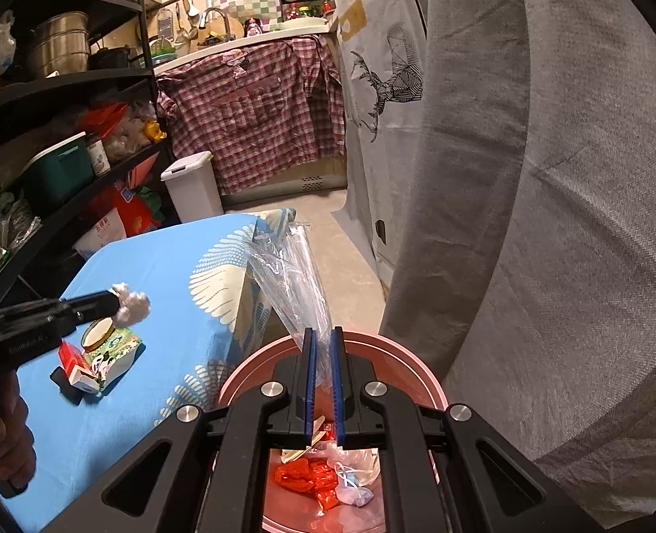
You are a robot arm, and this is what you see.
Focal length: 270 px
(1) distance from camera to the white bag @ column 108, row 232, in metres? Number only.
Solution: 0.675
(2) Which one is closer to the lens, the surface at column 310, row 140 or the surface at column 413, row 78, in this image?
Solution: surface at column 413, row 78
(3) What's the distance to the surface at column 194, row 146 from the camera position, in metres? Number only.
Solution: 1.078
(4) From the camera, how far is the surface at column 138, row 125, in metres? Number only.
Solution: 0.895
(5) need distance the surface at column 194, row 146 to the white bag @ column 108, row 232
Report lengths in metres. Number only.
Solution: 0.609
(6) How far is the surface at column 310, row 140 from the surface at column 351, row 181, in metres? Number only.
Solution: 0.275
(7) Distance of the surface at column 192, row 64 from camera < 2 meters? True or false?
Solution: True
